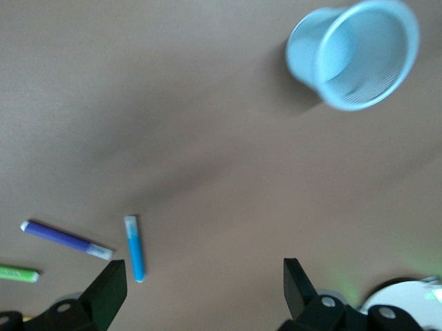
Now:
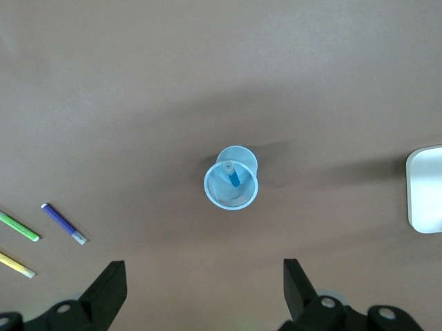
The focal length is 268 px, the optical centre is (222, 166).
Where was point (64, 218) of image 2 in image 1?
[65, 233]
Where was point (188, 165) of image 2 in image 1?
[241, 76]
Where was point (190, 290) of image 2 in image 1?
[275, 262]
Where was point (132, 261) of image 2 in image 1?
[186, 254]
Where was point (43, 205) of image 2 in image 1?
[23, 226]
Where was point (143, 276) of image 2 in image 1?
[208, 268]
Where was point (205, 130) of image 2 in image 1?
[258, 1]
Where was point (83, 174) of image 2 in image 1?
[70, 154]
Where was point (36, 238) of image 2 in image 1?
[35, 276]
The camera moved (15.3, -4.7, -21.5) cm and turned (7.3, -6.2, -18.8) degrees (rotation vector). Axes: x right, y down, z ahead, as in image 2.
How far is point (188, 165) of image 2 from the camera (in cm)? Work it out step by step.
In image 1: (241, 76)
Lens distortion: small
With the camera's turn undone = (241, 76) rotated by (-7.3, 6.2, 18.8) degrees = (291, 126)
Disparity in x = 291 − 188 = 103 px
Pixels from centre = 291 − 222 = 69 px
Depth = (focal length × move right − pixels from centre × move ahead) / disparity = (268 × 15.3 − 69 × (-21.5)) / 103 = (4100.4 − (-1483.5)) / 103 = 5583.9 / 103 = 54.2 cm
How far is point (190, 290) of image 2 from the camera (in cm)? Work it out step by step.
In image 1: (275, 262)
Lens distortion: small
With the camera's turn undone = (275, 262) rotated by (-7.3, 6.2, 18.8) degrees = (267, 323)
Disparity in x = 267 − 190 = 77 px
Pixels from centre = 267 − 222 = 45 px
Depth = (focal length × move right − pixels from centre × move ahead) / disparity = (268 × 15.3 − 45 × (-21.5)) / 77 = (4100.4 − (-967.5)) / 77 = 5067.9 / 77 = 65.8 cm
